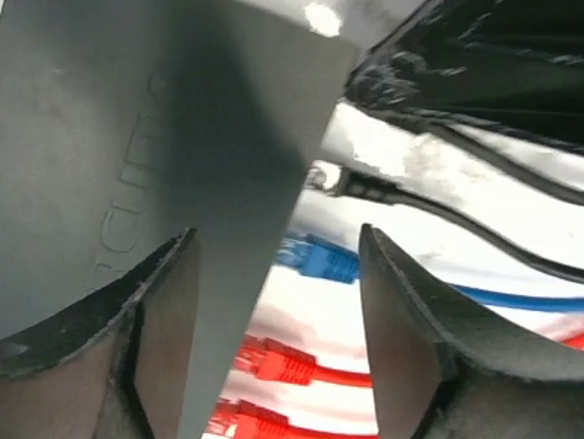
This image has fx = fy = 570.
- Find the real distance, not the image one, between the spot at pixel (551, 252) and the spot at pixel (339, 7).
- 5.3 inches
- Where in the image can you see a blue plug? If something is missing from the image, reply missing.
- (317, 256)
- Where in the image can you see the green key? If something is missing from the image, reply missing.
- missing
